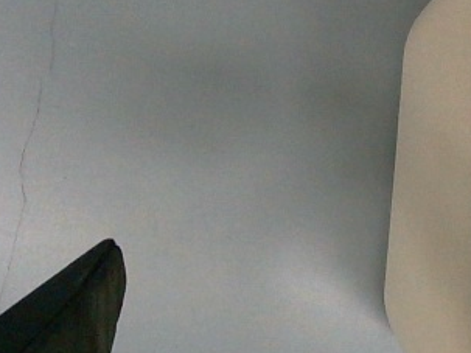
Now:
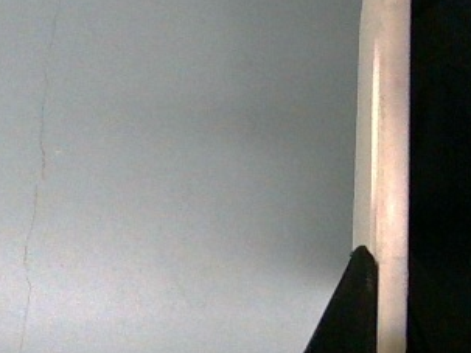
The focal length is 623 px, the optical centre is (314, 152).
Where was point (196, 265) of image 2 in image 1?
[223, 195]
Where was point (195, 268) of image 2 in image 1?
[221, 198]
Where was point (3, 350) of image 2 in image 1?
out of view
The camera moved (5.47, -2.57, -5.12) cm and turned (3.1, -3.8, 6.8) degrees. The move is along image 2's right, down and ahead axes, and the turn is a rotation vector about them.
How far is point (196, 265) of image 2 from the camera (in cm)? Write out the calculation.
Same point in image 1: (223, 195)
Lens distortion: small
Without the rotation = (223, 195) rotated by (-3.1, 3.8, -6.8) degrees = (272, 237)
Disparity in x = 272 - 196 = 76 px
Pixels from centre = 272 - 314 = -42 px
Depth = (focal length * move right - pixels from centre * move ahead) / disparity = (623 * 5.47 - (-42) * (-5.12)) / 76 = (3407.81 - 215.04) / 76 = 3192.77 / 76 = 42.0 cm
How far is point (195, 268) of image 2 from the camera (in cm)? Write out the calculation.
Same point in image 1: (221, 198)
Lens distortion: small
Without the rotation = (221, 198) rotated by (-3.1, 3.8, -6.8) degrees = (270, 240)
Disparity in x = 270 - 195 = 75 px
Pixels from centre = 270 - 314 = -44 px
Depth = (focal length * move right - pixels from centre * move ahead) / disparity = (623 * 5.47 - (-44) * (-5.12)) / 75 = (3407.81 - 225.28) / 75 = 3182.53 / 75 = 42.4 cm
